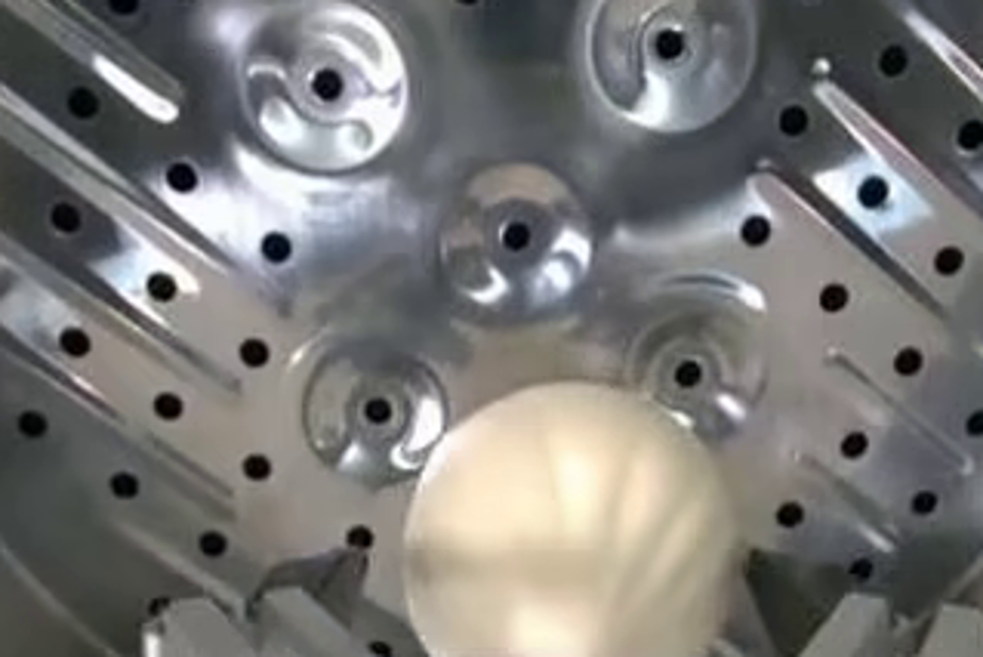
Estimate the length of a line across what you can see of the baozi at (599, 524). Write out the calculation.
True size ≈ 7.9 cm
Edges: (405, 524), (734, 524)
Apparent size = 734 - 405 = 329 px
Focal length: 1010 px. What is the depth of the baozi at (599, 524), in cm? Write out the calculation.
Depth = focal length * true size / apparent size = 1010 * 7.9 / 329 = 24.3 cm
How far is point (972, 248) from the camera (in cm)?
22.7
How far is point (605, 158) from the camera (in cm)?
21.7
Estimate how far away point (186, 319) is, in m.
0.225
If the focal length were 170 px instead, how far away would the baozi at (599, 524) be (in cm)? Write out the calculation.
Depth = focal length * true size / apparent size = 170 * 7.9 / 329 = 4.1 cm
